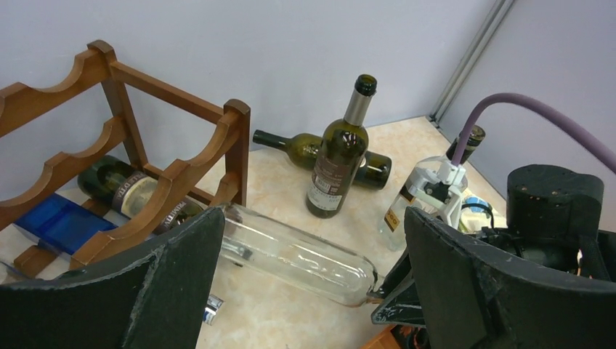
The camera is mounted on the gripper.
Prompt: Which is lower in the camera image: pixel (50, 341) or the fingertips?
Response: Pixel (50, 341) is lower in the camera image.

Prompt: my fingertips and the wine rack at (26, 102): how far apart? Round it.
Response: About 38 centimetres from the wine rack at (26, 102).

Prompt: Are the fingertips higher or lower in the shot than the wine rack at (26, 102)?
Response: The fingertips are lower in the shot.

